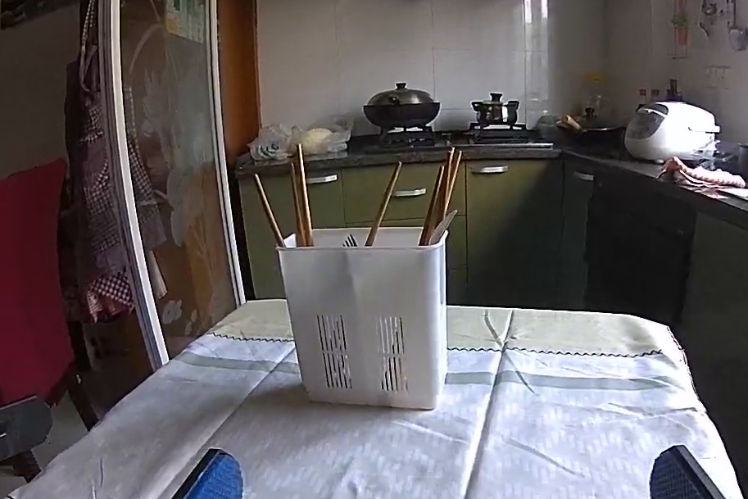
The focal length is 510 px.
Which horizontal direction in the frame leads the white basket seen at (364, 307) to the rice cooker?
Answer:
right
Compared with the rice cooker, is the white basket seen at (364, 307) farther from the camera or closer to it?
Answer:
closer
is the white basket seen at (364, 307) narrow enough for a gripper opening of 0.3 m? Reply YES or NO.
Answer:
YES
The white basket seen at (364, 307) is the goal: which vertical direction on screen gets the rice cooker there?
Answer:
down
